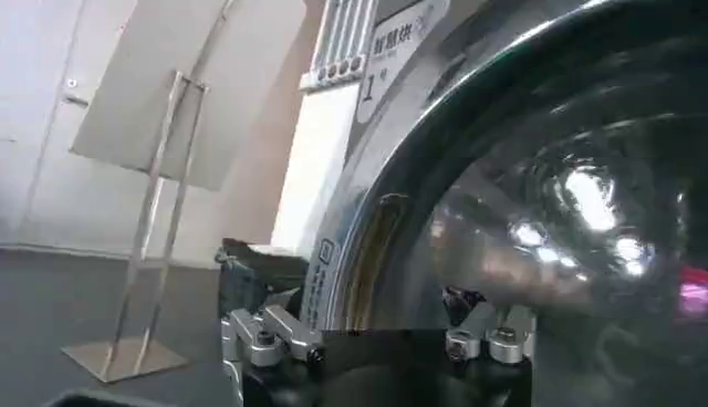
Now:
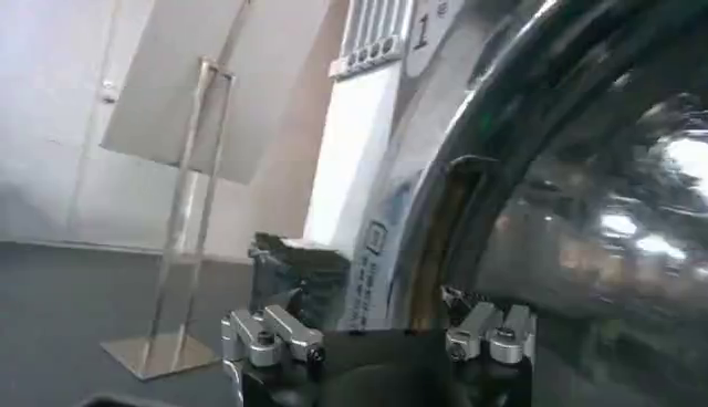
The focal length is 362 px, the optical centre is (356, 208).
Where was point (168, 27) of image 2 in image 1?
[143, 39]
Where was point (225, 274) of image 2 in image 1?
[190, 279]
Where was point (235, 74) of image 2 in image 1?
[208, 85]
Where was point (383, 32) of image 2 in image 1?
[351, 51]
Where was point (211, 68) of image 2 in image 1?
[185, 80]
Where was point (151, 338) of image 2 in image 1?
[114, 343]
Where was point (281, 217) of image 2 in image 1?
[251, 221]
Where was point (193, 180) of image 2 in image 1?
[159, 184]
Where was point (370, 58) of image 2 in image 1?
[338, 74]
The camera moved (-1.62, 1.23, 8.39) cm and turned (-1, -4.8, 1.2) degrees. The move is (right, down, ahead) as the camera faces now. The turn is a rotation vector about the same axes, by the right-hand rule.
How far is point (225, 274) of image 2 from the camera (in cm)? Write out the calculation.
In image 1: (190, 279)
Lens distortion: small
Without the rotation = (190, 279) rotated by (1, 4.8, -1.2) degrees = (227, 273)
Shift in x = 227 - 225 = 2 px, too small to triangulate
Estimated depth ~ 254.2 cm
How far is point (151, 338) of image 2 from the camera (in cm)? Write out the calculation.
In image 1: (114, 343)
Lens distortion: small
Without the rotation = (114, 343) rotated by (1, 4.8, -1.2) degrees = (160, 334)
Shift in x = 160 - 151 = 9 px, too small to triangulate
Estimated depth ~ 121.3 cm
